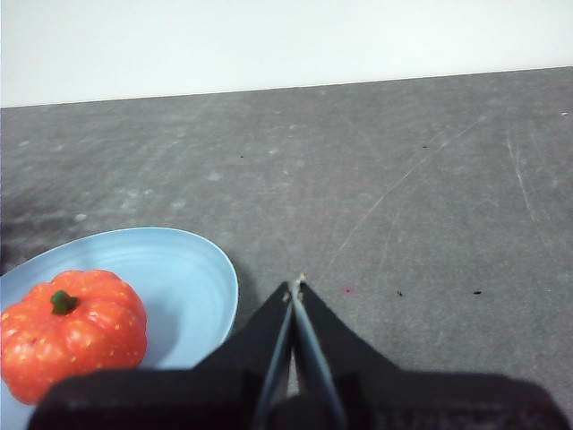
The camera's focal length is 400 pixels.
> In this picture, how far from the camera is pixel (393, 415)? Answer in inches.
2.1 inches
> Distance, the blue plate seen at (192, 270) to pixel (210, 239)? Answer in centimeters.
5.1 centimeters
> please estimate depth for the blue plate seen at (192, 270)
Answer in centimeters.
32.5 centimeters
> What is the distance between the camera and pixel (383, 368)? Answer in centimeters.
7.9 centimeters
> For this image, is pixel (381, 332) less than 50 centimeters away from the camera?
Yes
